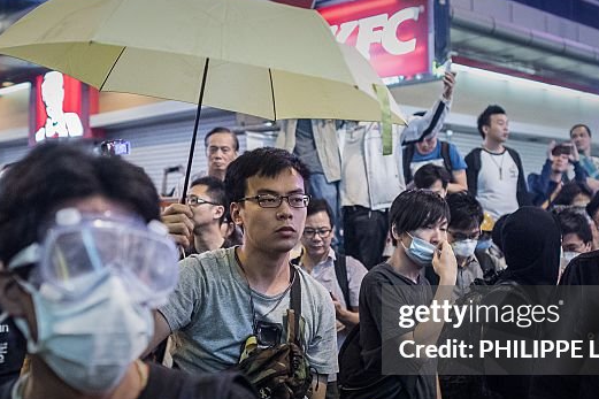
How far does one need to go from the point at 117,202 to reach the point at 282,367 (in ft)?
5.39

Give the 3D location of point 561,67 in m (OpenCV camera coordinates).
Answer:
(5.10, -2.58, 14.80)

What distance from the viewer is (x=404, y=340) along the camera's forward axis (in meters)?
3.68

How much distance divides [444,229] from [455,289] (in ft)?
1.98

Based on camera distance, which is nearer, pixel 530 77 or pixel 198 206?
pixel 198 206

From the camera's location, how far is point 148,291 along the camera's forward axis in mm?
1309

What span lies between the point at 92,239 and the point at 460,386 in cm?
337

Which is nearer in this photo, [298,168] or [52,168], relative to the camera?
[52,168]

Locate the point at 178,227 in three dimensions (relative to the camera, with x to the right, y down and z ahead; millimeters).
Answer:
(-486, 111, 2975)

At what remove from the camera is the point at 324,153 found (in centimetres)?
674

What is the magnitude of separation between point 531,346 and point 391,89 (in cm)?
608

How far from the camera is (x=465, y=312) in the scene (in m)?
4.25

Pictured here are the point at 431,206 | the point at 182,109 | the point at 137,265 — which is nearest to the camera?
the point at 137,265

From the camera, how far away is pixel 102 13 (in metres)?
2.77

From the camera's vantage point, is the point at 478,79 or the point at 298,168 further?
the point at 478,79

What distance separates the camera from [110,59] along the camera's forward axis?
3661 mm

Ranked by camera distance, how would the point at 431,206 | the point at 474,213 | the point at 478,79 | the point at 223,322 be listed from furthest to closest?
the point at 478,79 → the point at 474,213 → the point at 431,206 → the point at 223,322

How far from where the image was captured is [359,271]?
5411 millimetres

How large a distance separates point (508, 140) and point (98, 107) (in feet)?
24.8

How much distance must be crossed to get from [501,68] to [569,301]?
35.3 ft

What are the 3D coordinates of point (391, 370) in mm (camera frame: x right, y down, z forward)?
(439, 824, 3610)

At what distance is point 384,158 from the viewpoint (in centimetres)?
670

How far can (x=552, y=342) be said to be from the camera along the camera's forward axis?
127 inches
